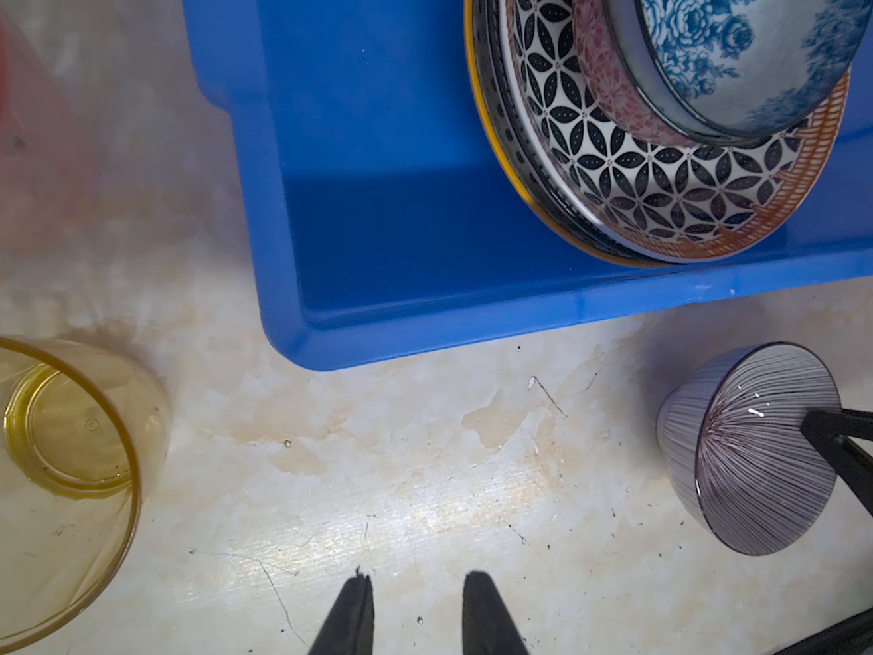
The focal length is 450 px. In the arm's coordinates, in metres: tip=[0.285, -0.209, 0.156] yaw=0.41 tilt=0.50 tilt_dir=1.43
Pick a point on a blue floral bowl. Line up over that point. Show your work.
Blue floral bowl: pixel (736, 46)
Where the gripper would land: (332, 442)
Offset right in the image: about 0.183 m
Offset up in the image: about 0.179 m
Image right, in the arm's axes = (cos(yaw), sin(yaw)) = (cos(0.41), sin(0.41)) = (0.917, 0.399)
Image up, in the arm's axes = (-sin(yaw), cos(yaw)) = (-0.399, 0.917)
Move = offset right * image right + offset up * image up = 0.183 * (0.917, 0.399) + 0.179 * (-0.399, 0.917) = (0.096, 0.237) m
New position = tip + move = (0.285, -0.209) + (0.096, 0.237) = (0.381, 0.028) m
Distance to move = sqrt(0.096^2 + 0.237^2) = 0.256 m
Lined up before the move (within 0.02 m)? 0.256 >= 0.02, so no
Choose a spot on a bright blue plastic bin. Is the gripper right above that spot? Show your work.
Bright blue plastic bin: pixel (338, 115)
Where the gripper would land: (332, 442)
Offset right in the image: about 0.003 m
Offset up in the image: about 0.153 m
Image right, in the arm's axes = (cos(yaw), sin(yaw)) = (cos(0.41), sin(0.41)) = (0.917, 0.399)
Image up, in the arm's axes = (-sin(yaw), cos(yaw)) = (-0.399, 0.917)
Move = offset right * image right + offset up * image up = 0.003 * (0.917, 0.399) + 0.153 * (-0.399, 0.917) = (-0.058, 0.141) m
New position = tip + move = (0.285, -0.209) + (-0.058, 0.141) = (0.227, -0.068) m
Distance to move = sqrt((-0.058)^2 + 0.141^2) = 0.152 m
Lined up (within 0.02 m)? 0.152 >= 0.02, so no
